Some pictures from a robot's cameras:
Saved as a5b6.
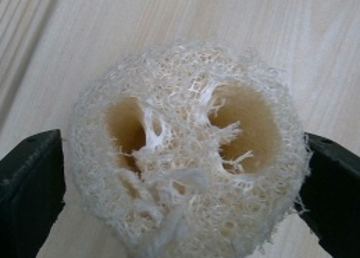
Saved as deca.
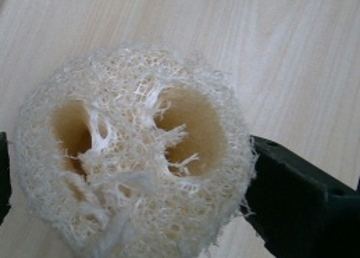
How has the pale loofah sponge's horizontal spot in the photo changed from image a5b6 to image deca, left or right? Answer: left
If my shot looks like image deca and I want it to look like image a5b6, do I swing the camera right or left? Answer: left
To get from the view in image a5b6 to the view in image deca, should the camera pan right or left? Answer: right
